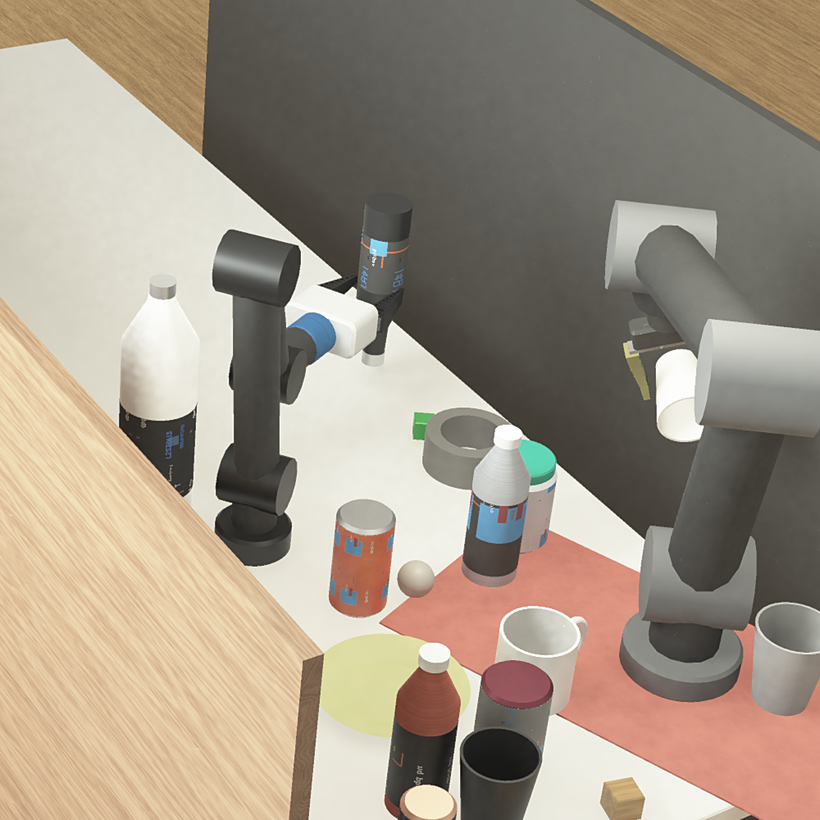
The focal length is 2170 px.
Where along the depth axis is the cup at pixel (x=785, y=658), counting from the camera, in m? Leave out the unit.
2.3

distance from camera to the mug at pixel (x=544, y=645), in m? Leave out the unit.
2.4

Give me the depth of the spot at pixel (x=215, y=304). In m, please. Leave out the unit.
3.0

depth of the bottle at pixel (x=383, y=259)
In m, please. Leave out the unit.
2.7

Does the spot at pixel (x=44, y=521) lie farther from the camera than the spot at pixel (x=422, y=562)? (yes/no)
no

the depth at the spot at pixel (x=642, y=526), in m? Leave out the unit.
3.1

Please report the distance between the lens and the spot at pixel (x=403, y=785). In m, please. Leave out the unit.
2.1

